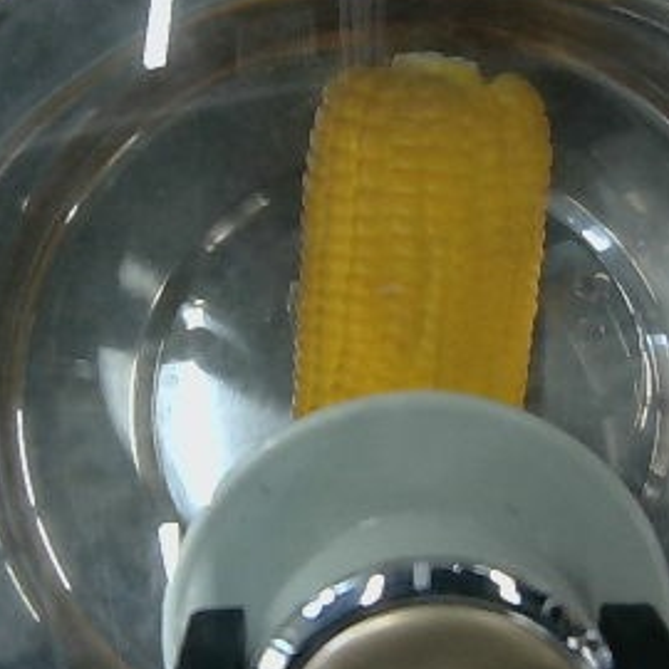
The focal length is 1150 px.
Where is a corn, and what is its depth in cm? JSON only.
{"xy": [424, 189], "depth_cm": 22.1}
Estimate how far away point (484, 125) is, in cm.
22.2
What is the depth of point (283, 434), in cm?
15.3
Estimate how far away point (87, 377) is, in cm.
26.5
